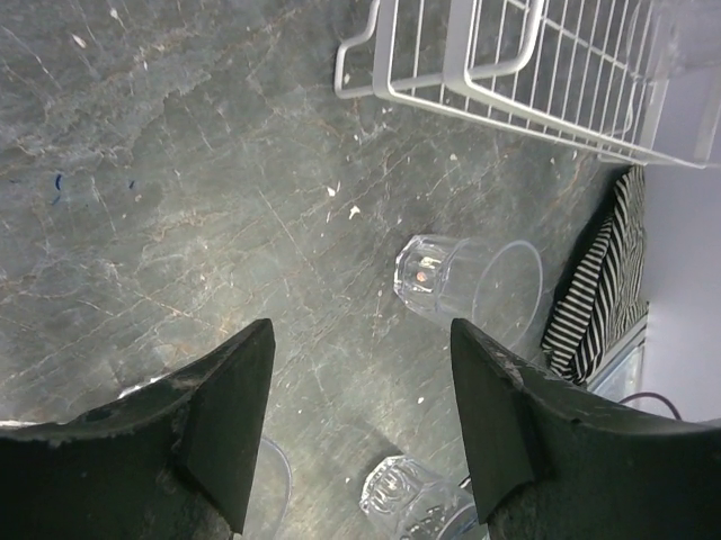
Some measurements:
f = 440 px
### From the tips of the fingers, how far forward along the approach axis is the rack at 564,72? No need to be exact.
Something like 36cm.

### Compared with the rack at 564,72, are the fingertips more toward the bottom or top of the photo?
The fingertips are nearer the bottom of the photo than the rack at 564,72.

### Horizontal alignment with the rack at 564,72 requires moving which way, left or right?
Right for the rack at 564,72.

